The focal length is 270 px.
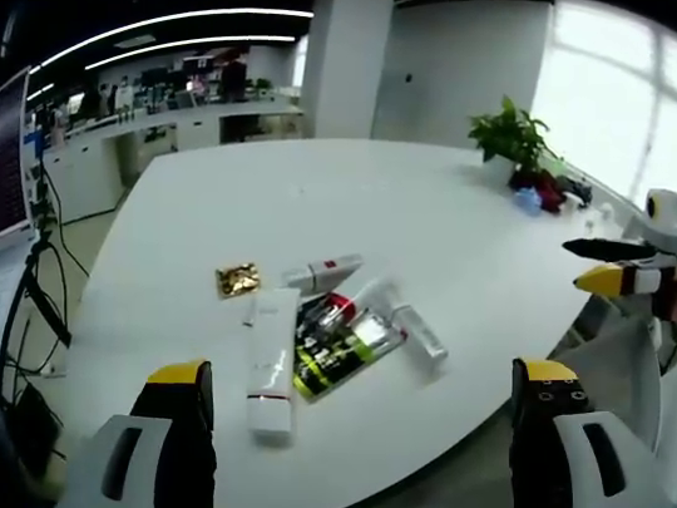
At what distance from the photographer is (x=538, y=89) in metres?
1.46

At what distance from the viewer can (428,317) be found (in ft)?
1.13

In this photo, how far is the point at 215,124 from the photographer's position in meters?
1.90

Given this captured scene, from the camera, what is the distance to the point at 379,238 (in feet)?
1.63

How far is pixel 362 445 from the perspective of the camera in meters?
0.20

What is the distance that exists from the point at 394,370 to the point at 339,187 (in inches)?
20.05

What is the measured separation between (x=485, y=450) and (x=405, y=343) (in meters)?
0.17

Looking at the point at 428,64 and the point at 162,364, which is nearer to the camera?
the point at 162,364

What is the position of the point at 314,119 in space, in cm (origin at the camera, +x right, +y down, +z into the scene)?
(-27.5, -142.6, 257.6)

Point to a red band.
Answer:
(337, 304)

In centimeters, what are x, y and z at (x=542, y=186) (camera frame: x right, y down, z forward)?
(80.8, -27.0, 80.6)

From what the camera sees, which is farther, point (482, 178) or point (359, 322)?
point (482, 178)

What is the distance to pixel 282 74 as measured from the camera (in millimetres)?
4943

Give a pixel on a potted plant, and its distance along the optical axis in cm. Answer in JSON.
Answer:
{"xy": [512, 142], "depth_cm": 76.9}

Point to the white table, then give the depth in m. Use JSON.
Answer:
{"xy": [304, 205], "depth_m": 0.582}

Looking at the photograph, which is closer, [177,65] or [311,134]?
[311,134]

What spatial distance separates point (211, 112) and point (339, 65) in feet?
4.43

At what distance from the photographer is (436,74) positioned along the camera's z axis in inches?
91.52

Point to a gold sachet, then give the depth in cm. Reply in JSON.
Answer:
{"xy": [238, 277], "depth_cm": 37.2}

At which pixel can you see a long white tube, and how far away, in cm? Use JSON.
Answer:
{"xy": [270, 361], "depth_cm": 24.2}

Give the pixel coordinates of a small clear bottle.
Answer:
[418,331]

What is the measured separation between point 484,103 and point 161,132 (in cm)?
513.9

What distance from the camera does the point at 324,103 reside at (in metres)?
2.45
